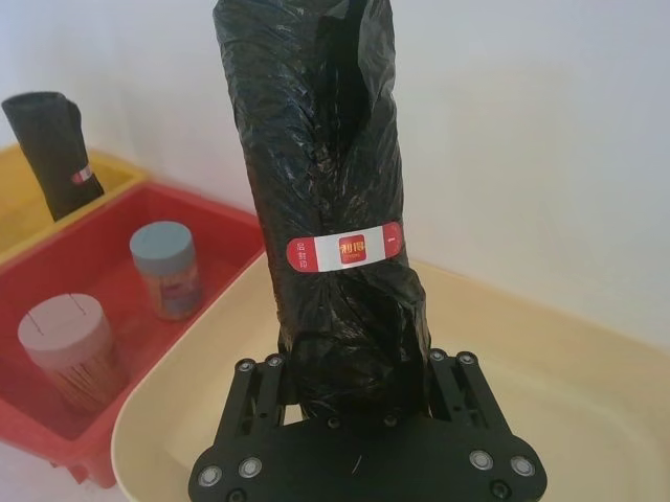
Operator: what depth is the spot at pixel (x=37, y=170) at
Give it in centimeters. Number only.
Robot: 37.0
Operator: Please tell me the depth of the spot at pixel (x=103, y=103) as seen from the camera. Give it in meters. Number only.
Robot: 0.436
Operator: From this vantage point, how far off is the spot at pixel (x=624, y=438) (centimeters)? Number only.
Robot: 31.4
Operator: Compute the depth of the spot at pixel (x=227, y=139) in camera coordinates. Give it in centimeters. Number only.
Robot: 39.0
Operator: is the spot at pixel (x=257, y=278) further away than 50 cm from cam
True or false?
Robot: false
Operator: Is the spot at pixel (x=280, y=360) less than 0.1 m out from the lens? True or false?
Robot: false
